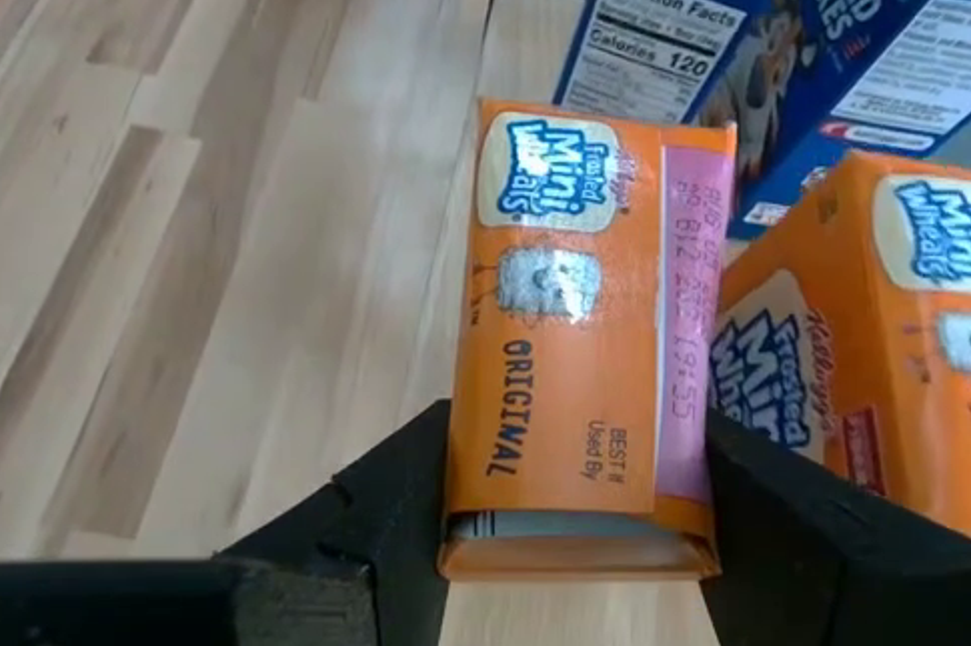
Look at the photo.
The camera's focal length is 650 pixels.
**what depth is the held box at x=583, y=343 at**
8.7 centimetres

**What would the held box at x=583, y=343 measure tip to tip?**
6.9 centimetres

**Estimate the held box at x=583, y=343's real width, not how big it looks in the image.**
3.4 centimetres

